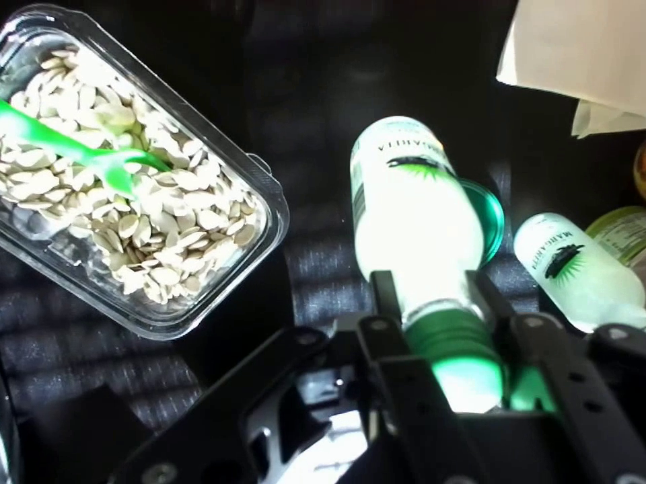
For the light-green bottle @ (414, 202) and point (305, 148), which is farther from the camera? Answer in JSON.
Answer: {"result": "point (305, 148)"}
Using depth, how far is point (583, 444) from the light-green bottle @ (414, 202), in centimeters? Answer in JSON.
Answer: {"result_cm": 11.3}
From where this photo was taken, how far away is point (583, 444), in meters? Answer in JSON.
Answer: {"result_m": 0.075}
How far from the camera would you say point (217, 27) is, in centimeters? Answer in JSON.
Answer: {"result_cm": 32.9}
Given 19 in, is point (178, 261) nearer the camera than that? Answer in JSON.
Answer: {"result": true}
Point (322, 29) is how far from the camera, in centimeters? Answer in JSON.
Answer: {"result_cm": 33.1}
